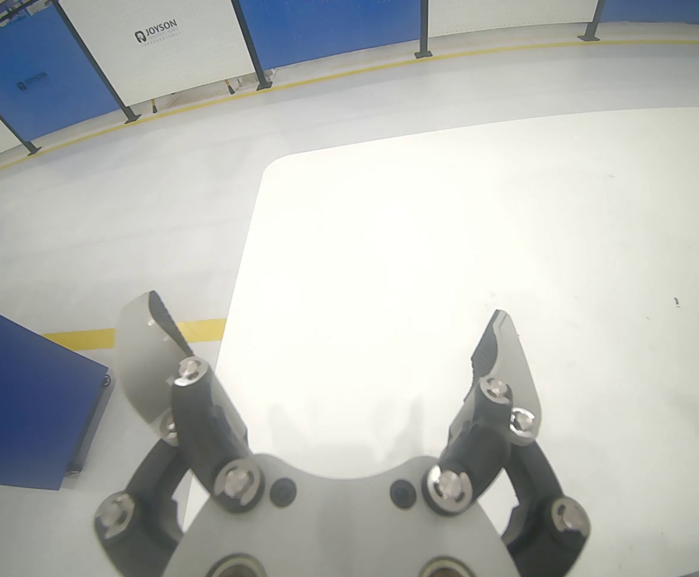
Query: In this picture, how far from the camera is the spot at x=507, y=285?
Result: That's 0.308 m.
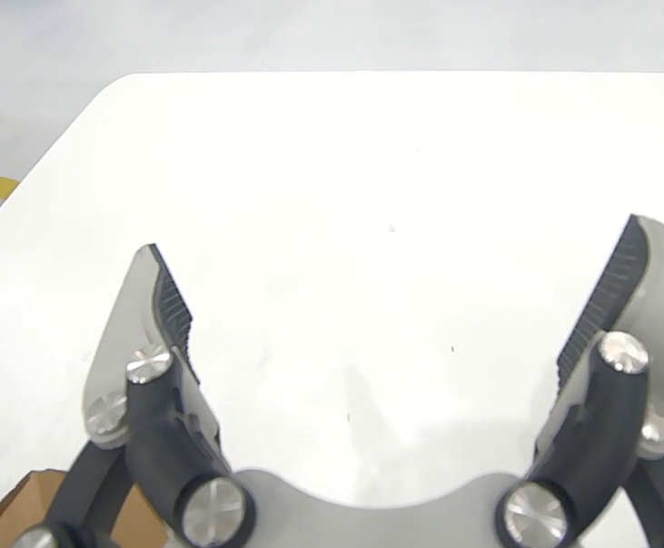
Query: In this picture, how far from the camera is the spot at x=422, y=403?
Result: That's 0.272 m.
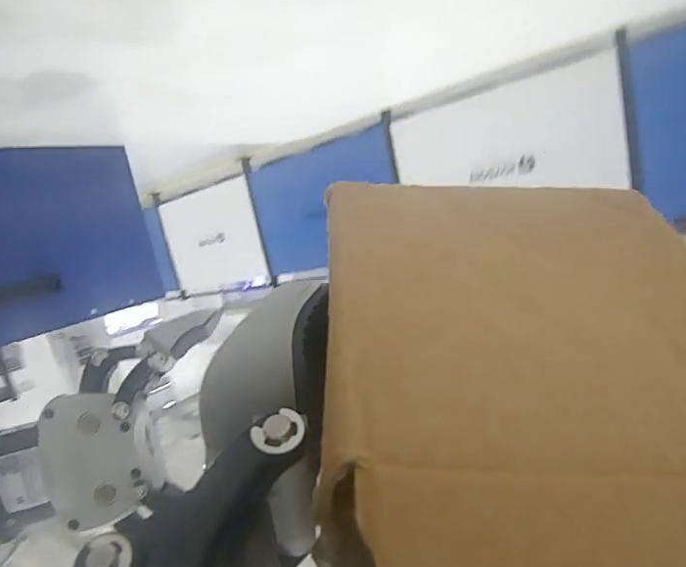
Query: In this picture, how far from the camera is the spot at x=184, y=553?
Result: That's 0.064 m.
